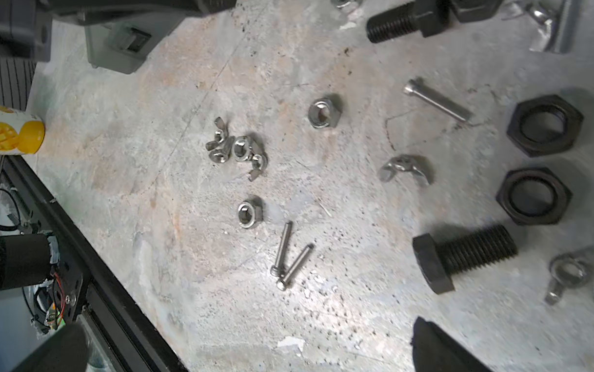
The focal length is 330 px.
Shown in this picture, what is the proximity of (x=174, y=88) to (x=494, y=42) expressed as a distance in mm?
260

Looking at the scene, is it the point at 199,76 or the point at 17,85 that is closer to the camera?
the point at 199,76

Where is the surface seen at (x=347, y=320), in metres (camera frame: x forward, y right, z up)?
(0.217, 0.028, -0.075)

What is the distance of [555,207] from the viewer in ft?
0.535

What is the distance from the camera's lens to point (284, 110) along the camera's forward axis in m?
0.245

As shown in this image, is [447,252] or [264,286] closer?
[447,252]

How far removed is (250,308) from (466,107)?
188 millimetres

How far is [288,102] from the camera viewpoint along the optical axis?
244 mm

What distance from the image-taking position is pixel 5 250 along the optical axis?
1.174 feet

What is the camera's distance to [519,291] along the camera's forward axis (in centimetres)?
17.9

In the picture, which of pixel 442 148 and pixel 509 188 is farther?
pixel 442 148

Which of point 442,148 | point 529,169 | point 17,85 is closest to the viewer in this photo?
point 529,169

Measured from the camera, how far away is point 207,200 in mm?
282

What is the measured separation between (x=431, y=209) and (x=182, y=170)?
21.0cm

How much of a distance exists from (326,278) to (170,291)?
0.160 metres

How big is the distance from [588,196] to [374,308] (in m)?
0.110

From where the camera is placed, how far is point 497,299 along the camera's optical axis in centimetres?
18.3

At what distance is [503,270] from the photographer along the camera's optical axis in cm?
18.2

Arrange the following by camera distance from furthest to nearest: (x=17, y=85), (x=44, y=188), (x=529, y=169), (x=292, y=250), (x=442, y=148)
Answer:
(x=17, y=85) > (x=44, y=188) > (x=292, y=250) > (x=442, y=148) > (x=529, y=169)

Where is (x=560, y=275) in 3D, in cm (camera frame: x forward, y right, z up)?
(17.0, 11.2, -3.5)

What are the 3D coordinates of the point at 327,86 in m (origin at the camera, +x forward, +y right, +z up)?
(0.229, 0.020, 0.064)

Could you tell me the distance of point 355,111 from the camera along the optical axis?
8.63 inches

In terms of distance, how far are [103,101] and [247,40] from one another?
0.797 ft
